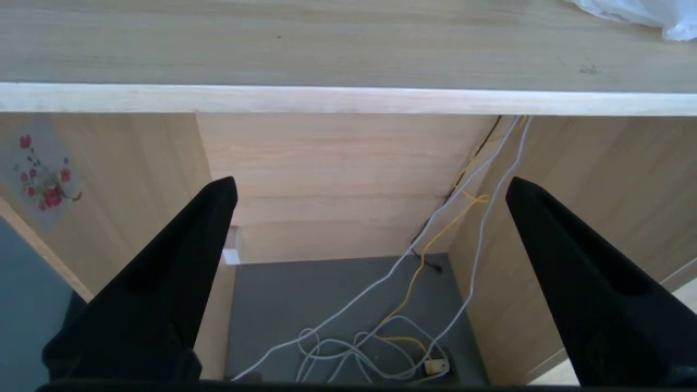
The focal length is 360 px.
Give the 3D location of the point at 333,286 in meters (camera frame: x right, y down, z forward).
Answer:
(-0.050, 0.262, 1.187)

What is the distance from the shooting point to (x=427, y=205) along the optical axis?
1.088 meters

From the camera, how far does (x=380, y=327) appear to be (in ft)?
3.673

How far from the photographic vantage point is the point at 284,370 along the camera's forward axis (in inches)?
40.31

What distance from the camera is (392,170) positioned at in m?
0.965

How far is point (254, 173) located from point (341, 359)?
594 mm

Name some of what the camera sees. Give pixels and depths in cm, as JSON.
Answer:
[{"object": "counter", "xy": [326, 44], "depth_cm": 22.6}]

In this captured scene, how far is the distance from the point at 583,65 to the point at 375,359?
99.4 centimetres

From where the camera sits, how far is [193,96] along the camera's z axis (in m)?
0.181

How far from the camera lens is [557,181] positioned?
761 millimetres

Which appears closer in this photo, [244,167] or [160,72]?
[160,72]

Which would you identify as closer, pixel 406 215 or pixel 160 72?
pixel 160 72

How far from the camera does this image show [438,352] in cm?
109.1

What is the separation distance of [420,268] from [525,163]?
0.538 m

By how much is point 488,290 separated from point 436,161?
40.5 cm

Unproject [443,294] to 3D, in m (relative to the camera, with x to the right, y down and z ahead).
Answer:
(0.316, 0.291, 1.201)

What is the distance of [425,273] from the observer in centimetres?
123.8

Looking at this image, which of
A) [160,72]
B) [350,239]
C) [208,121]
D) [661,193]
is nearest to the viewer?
[160,72]
